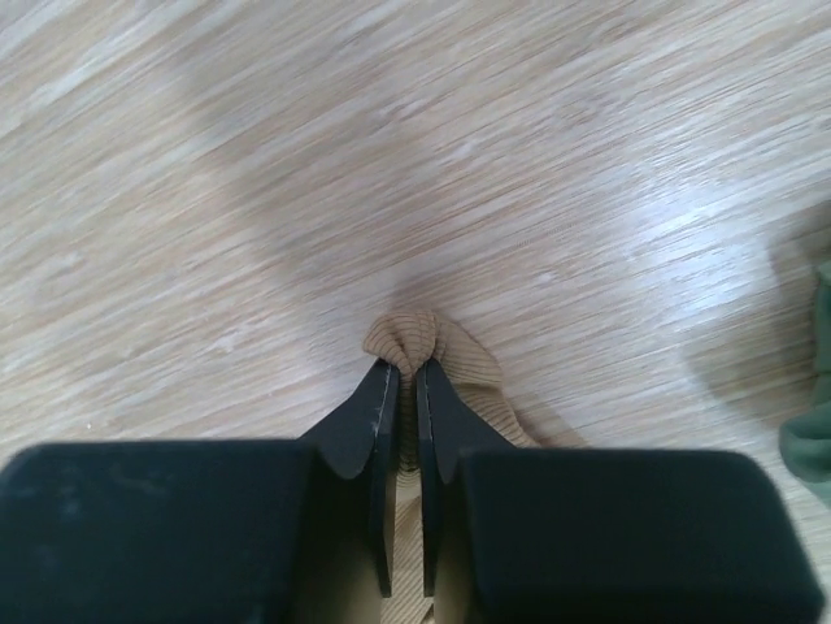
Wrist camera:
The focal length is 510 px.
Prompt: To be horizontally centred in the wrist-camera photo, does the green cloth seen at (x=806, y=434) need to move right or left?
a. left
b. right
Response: a. left

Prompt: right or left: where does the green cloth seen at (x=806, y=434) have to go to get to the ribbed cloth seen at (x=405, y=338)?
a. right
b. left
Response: b. left

